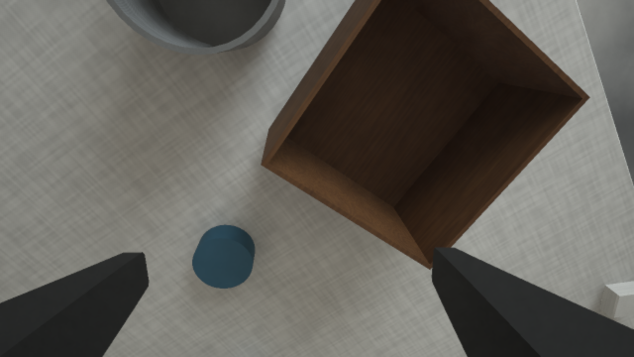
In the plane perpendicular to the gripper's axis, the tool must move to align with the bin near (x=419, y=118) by 0.09 m to the right and 0.04 m up.
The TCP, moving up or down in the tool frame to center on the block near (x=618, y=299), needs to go 0.14 m down.
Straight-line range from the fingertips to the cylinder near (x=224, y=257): 0.17 m.
